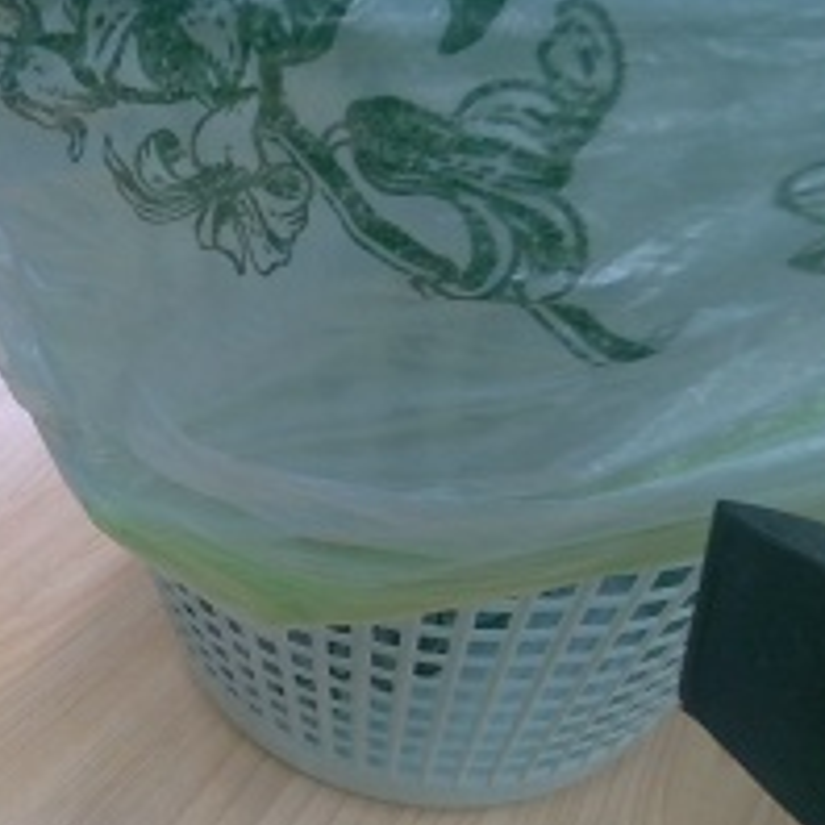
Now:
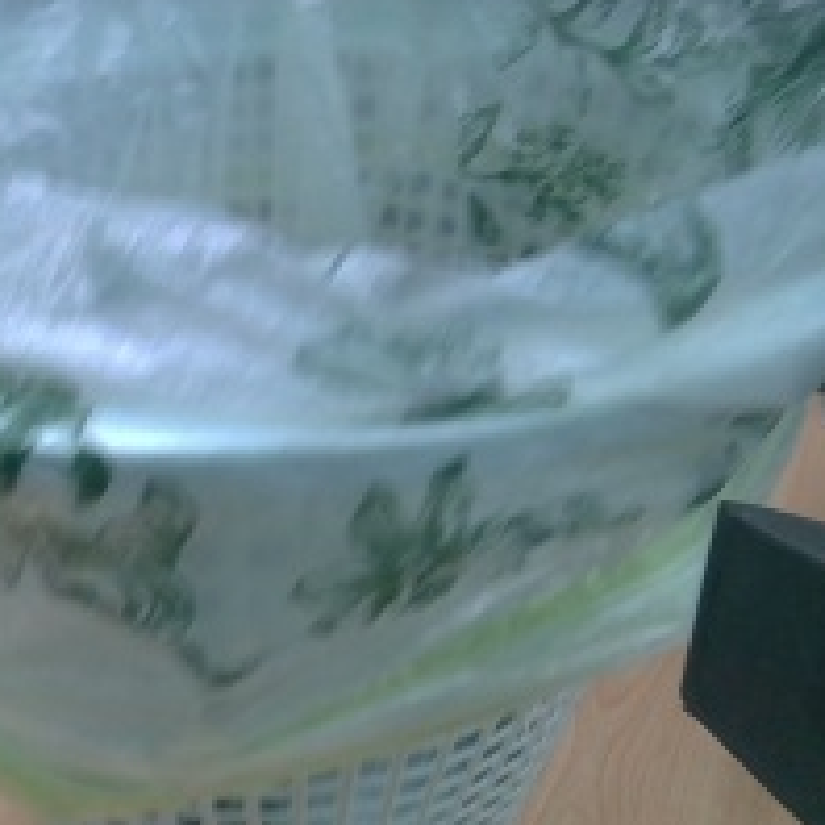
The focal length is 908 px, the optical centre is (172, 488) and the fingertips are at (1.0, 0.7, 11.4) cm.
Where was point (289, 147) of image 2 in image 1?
out of view
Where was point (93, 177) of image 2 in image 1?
out of view
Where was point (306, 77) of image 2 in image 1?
out of view
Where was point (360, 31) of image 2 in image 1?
out of view
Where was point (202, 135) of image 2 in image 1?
out of view
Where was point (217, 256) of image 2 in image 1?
out of view
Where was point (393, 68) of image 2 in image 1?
out of view
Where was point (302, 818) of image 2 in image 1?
[515, 640]
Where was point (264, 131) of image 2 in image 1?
out of view
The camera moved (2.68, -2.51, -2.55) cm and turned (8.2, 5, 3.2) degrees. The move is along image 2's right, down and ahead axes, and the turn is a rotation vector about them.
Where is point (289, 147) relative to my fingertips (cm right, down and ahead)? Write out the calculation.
In image 1: out of view, so can't triangulate
Estimated depth ≈ 32.5 cm
Right of the camera = (x - centre x) · depth / focal length = (289 - 172) · 32.5 / 908 = 4.2 cm
Down from the camera = (y - centre y) · depth / focal length = (147 - 488) · 32.5 / 908 = -12.2 cm
Offset = (right, down, depth) - fingertips = (4.2, -12.2, 32.5) - (1.0, 0.7, 11.4) = (3.2, -12.9, 21.1) cm
Is that point where the fingertips would close? no
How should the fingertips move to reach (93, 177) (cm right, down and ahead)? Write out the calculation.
In image 1: out of view, so can't triangulate
Estimated depth ≈ 30.7 cm
Right of the camera = (x - centre x) · depth / focal length = (93 - 172) · 30.7 / 908 = -2.7 cm
Down from the camera = (y - centre y) · depth / focal length = (177 - 488) · 30.7 / 908 = -10.5 cm
Offset = (right, down, depth) - fingertips = (-2.7, -10.5, 30.7) - (1.0, 0.7, 11.4) = (-3.7, -11.2, 19.3) cm
Is that point where the fingertips would close? no
